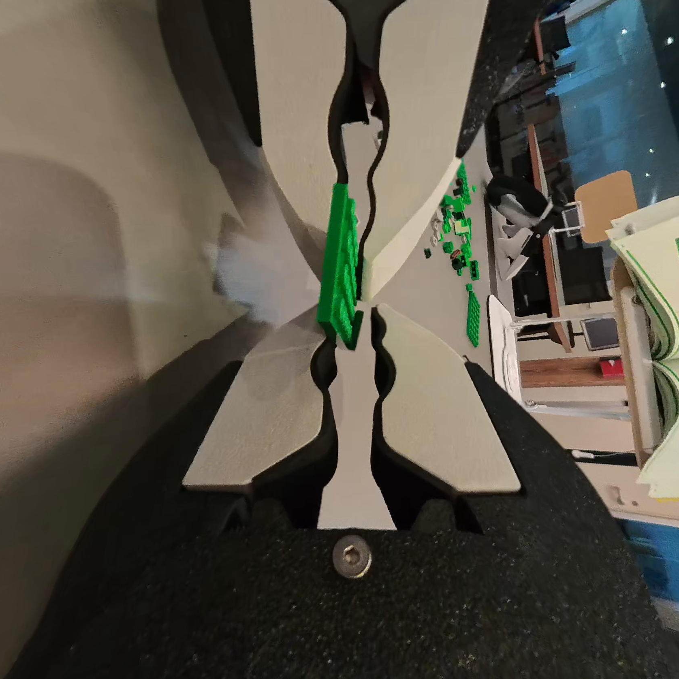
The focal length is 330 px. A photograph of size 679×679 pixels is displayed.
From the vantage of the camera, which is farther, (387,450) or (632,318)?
(632,318)

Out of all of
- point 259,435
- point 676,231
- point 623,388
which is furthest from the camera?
point 623,388

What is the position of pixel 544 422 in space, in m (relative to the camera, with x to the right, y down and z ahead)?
(2.187, 0.892, 3.400)

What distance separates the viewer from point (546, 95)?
14.064 ft

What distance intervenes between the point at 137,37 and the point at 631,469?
4066 millimetres

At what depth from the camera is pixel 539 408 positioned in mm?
513

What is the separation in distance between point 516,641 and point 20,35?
16.7 cm

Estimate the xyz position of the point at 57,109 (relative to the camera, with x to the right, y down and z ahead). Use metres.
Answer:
(-0.079, -0.064, 0.094)

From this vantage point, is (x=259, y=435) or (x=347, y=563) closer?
(x=347, y=563)

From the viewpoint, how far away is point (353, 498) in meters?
0.177

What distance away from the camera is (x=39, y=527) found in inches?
3.28

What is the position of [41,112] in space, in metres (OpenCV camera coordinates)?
(-0.081, -0.062, 0.091)

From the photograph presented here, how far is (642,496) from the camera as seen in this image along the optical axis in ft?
9.150

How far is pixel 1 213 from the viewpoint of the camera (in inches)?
3.27

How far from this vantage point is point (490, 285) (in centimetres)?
50.0

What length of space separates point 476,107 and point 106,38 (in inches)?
4.65

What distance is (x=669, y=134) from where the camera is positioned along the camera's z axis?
10.947ft

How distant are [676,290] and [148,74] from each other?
469 mm

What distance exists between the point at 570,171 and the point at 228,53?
17.194 ft

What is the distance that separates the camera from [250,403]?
0.082 meters

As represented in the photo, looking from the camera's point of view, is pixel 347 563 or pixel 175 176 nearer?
pixel 347 563

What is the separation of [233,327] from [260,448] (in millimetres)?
71

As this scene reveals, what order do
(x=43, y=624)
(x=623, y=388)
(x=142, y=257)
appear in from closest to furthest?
(x=43, y=624)
(x=142, y=257)
(x=623, y=388)
